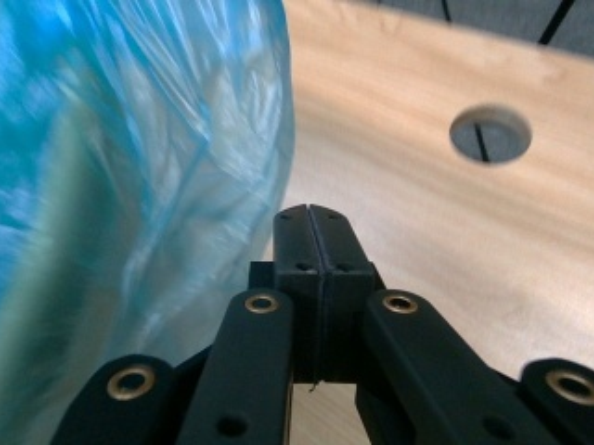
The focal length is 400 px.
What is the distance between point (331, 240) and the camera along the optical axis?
9.4cm

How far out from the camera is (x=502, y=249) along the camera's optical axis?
0.246m

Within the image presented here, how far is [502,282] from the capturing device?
0.779ft

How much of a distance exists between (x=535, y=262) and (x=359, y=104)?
161 mm

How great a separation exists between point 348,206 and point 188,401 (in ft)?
0.736

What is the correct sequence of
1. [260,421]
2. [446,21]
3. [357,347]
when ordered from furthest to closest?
[446,21], [357,347], [260,421]

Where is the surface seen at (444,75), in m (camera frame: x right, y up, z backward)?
(0.110, 0.111, -0.310)

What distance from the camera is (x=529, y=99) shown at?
0.288m

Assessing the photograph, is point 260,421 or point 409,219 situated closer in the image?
point 260,421

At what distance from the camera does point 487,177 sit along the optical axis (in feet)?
0.879

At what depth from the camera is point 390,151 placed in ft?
0.949

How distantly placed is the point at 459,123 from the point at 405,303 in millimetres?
249

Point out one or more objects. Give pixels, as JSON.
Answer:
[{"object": "bag", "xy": [104, 167]}]

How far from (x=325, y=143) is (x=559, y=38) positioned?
1066 millimetres

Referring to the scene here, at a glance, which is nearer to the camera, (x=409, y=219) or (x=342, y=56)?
(x=409, y=219)

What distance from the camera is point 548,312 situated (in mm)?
227

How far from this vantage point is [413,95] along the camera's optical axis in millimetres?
307

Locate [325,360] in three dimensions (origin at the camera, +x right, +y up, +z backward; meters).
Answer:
(0.006, -0.028, -0.083)
